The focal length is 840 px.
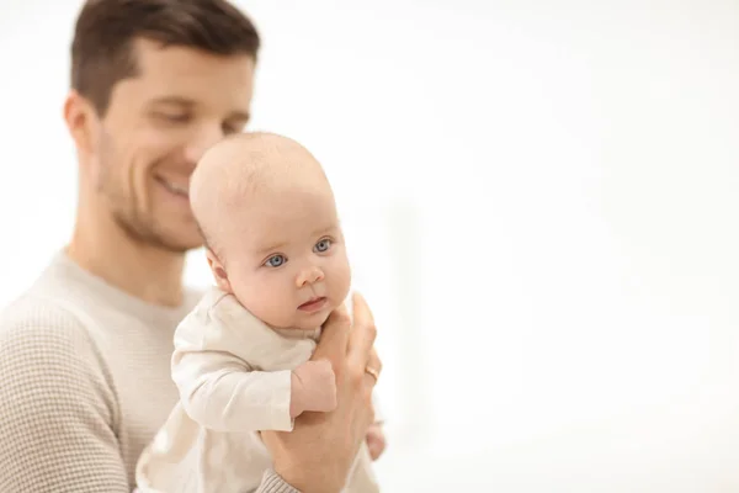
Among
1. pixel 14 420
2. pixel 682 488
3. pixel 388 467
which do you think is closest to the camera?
pixel 14 420

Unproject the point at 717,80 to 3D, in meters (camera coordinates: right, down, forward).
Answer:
(1.08, -0.51, 2.61)

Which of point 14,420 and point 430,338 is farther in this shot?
point 430,338

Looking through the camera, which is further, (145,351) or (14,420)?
(145,351)

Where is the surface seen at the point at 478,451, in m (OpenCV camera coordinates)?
(0.31, 0.59, 2.43)

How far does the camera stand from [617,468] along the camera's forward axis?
2018 mm

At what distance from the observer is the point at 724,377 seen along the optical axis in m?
2.37

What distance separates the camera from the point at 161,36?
1.22 meters

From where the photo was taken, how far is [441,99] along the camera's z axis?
2766 millimetres

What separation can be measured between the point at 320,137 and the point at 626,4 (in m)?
1.05

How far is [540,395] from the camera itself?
2.59 meters

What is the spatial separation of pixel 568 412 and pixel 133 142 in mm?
1696

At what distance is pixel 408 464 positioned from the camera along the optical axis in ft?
7.95

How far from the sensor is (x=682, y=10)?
262 cm

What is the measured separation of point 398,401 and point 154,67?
1.74 m

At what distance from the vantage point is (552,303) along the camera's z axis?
2.65 meters

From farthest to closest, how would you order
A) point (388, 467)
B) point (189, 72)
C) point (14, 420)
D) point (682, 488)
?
point (388, 467), point (682, 488), point (189, 72), point (14, 420)

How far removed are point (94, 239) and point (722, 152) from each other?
6.58 feet

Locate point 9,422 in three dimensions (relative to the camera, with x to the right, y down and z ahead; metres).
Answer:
(-0.43, 0.21, 1.01)

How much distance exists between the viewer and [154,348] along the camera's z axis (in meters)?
1.25

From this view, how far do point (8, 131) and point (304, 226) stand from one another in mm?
1946

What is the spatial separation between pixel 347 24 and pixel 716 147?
48.1 inches

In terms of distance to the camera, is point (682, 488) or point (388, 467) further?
point (388, 467)
